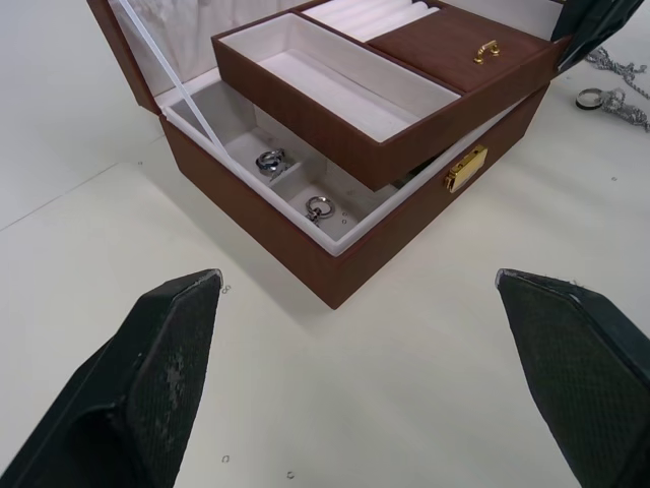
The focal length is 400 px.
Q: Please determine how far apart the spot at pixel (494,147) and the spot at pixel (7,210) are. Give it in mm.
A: 357
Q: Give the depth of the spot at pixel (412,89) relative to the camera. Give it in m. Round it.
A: 0.24
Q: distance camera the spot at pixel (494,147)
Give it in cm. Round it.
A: 28
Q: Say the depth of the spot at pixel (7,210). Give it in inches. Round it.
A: 12
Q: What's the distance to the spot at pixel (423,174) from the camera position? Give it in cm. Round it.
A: 22
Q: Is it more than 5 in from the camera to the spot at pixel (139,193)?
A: yes
